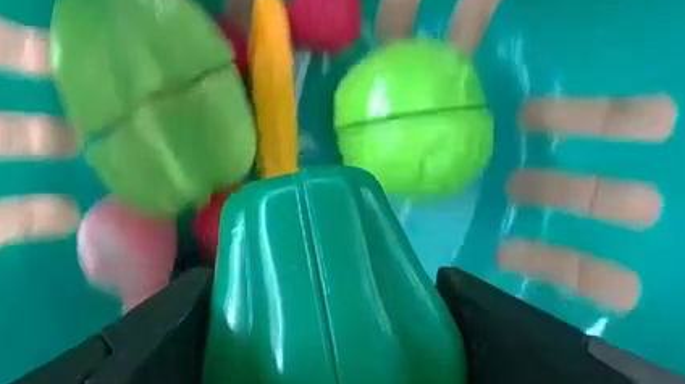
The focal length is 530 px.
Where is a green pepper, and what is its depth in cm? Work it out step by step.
Location: (141, 52)
Endpoints: (68, 120), (228, 46)
Size in pixels = √((228 − 68)² + (120 − 46)²) = 176 px
True size ≈ 5.1 cm
Depth = focal length × true size ÷ size in pixels = 530 × 5.1 ÷ 176 = 15.4 cm
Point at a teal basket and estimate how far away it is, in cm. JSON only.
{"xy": [658, 13], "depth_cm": 14.1}
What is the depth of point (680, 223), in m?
0.147
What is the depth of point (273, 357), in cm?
8.3
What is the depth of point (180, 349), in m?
0.080
